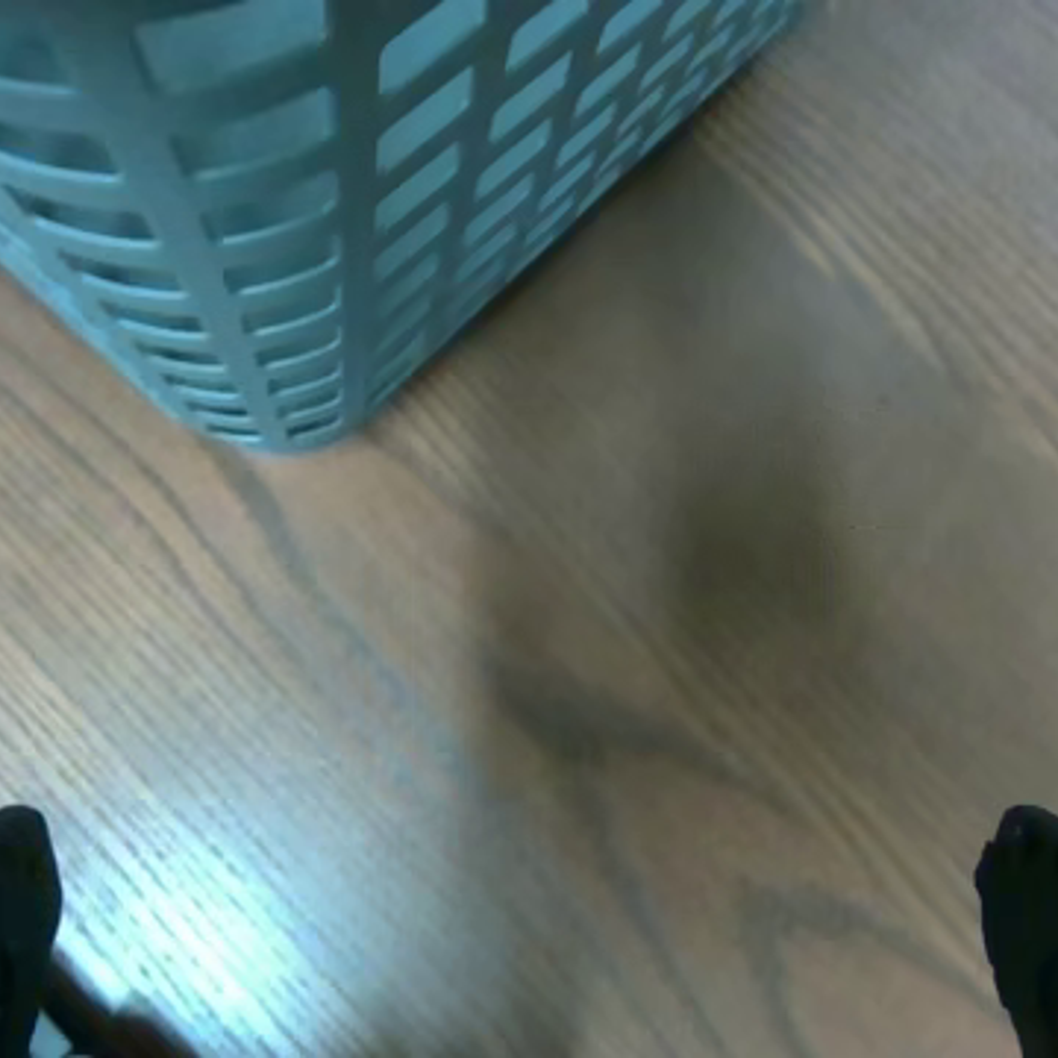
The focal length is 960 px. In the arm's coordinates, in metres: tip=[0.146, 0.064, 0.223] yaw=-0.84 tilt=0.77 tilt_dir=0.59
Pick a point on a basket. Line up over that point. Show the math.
Basket: pixel (260, 177)
Where the gripper would land: (413, 843)
Gap right in the image ≈ -0.038 m
Gap up in the image ≈ 0.113 m
Image right, in the arm's axes = (cos(yaw), sin(yaw)) = (cos(-0.84), sin(-0.84)) = (0.667, -0.745)
Image up, in the arm's axes = (-sin(yaw), cos(yaw)) = (0.745, 0.667)
Move = gap right × image right + gap up × image up = -0.038 × (0.667, -0.745) + 0.113 × (0.745, 0.667) = (0.059, 0.104) m
Goal = tip + move = (0.146, 0.064) + (0.059, 0.104) = (0.205, 0.168) m
Length of the move = √(0.059² + 0.104²) = 0.120 m
Lined up before the move (within 0.02 m)? 0.120 ≥ 0.02, so no
